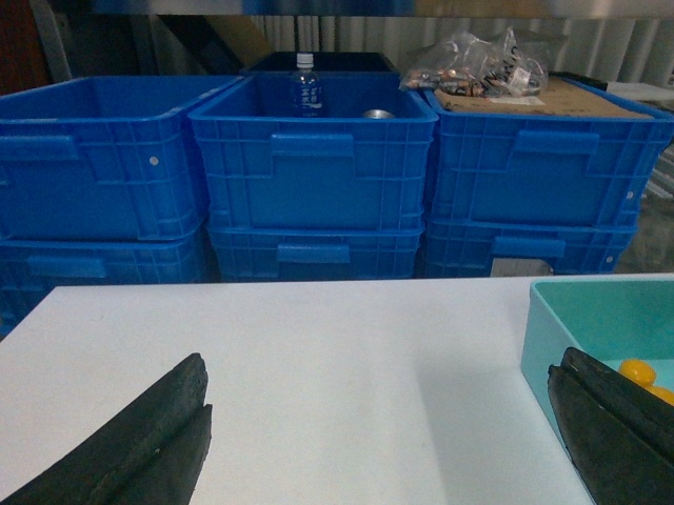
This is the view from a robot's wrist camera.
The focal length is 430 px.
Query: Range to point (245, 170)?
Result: 56.6 cm.
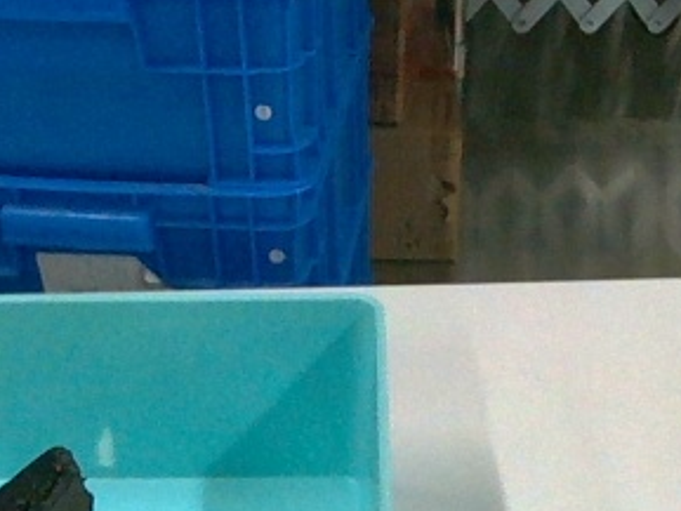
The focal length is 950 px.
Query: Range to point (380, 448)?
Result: 32.9 cm.
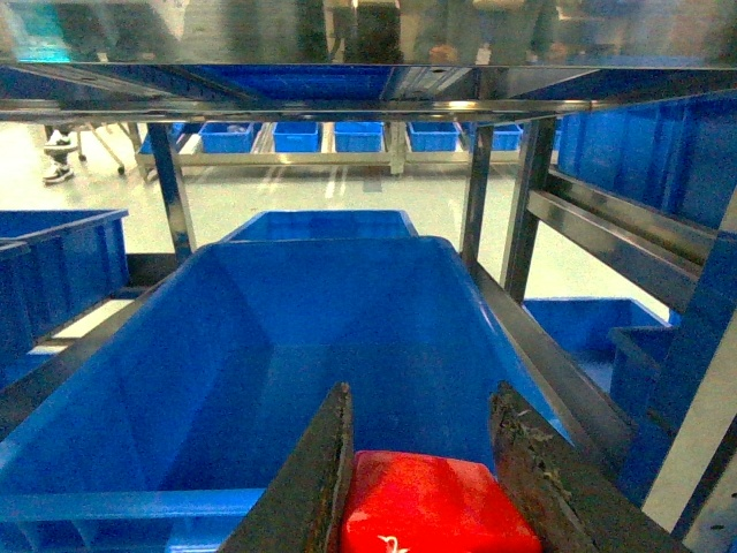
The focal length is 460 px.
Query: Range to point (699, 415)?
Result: 32.6 cm.
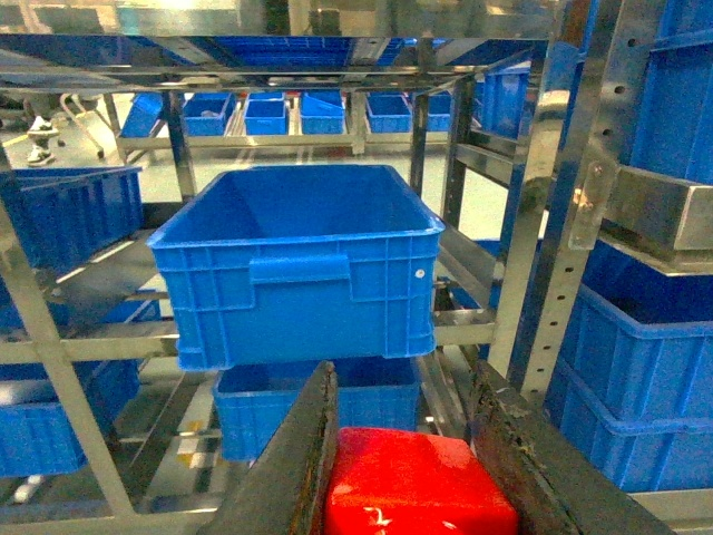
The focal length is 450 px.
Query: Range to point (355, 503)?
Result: 7.2 cm.
